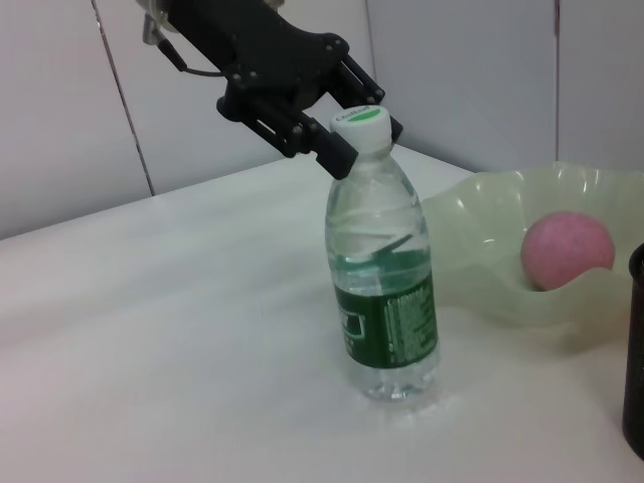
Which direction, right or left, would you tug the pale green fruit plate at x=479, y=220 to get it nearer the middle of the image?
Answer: Left
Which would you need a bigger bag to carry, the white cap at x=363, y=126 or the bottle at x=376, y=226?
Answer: The bottle
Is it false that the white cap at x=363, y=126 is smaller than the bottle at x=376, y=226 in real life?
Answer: No
